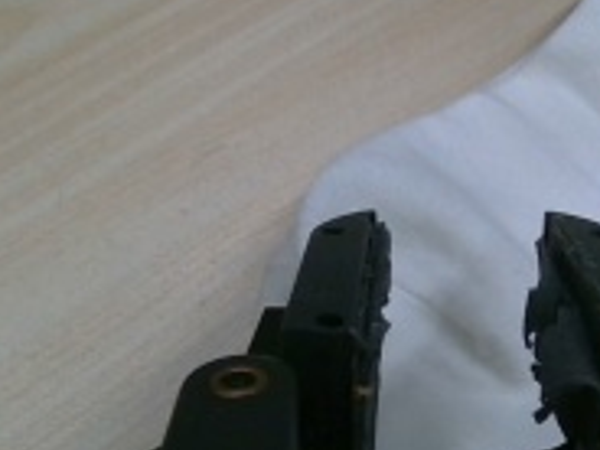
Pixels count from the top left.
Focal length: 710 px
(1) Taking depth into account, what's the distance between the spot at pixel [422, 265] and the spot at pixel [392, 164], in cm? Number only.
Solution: 3.6
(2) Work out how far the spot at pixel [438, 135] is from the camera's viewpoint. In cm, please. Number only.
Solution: 16.6
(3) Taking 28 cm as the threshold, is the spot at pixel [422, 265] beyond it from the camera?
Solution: no
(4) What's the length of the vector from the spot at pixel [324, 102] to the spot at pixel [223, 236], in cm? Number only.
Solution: 4.4
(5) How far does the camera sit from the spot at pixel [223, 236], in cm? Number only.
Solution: 15.3
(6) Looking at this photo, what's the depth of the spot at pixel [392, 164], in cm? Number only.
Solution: 15.8
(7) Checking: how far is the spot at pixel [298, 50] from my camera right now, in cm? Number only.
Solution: 18.2
